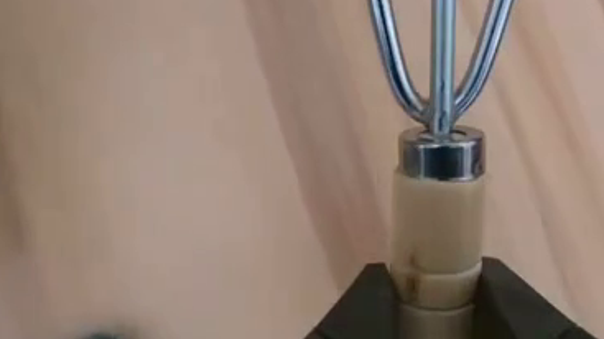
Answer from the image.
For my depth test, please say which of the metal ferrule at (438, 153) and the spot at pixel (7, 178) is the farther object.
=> the spot at pixel (7, 178)
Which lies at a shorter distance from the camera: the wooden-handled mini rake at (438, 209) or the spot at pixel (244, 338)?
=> the wooden-handled mini rake at (438, 209)
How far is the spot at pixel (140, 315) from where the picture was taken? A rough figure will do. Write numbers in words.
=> twenty-two centimetres
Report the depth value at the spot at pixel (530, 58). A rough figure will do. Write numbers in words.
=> twenty-one centimetres
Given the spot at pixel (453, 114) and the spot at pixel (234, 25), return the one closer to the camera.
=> the spot at pixel (453, 114)
